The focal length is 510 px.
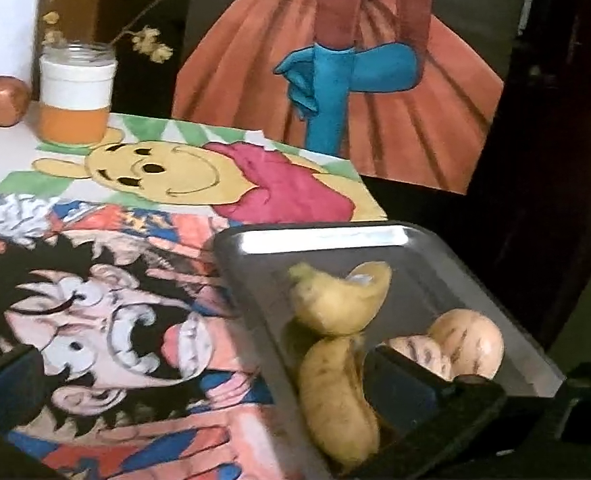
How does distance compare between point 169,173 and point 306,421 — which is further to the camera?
point 169,173

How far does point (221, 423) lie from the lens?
0.240 m

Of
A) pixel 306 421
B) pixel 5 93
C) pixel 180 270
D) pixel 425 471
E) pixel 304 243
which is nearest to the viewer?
pixel 425 471

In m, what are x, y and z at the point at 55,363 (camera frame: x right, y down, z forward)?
(-0.125, 0.067, 0.238)

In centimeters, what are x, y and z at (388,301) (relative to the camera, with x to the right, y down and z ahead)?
(6.9, 4.5, 36.7)

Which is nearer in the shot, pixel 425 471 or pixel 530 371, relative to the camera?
pixel 425 471

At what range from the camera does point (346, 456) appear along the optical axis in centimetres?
21.2

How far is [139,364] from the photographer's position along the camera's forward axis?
0.855ft

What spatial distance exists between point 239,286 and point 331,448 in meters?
0.142

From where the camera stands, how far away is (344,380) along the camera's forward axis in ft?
0.789

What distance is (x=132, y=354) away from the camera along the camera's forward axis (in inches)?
10.46

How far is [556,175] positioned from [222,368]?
853mm

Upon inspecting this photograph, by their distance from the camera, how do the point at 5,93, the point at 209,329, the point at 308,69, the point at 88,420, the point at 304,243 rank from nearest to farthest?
the point at 88,420
the point at 209,329
the point at 304,243
the point at 5,93
the point at 308,69

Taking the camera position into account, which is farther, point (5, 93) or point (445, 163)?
point (445, 163)

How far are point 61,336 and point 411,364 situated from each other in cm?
21.0

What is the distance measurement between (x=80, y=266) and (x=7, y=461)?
0.282m

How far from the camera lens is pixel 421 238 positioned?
1.441ft

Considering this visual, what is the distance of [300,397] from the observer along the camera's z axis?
246mm

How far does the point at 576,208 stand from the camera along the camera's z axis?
825 millimetres

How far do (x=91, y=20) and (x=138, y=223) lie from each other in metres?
0.317

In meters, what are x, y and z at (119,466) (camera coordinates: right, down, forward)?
(-0.074, 0.102, 0.197)

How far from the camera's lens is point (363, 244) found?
1.404 ft

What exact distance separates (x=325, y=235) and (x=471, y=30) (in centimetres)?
63.0
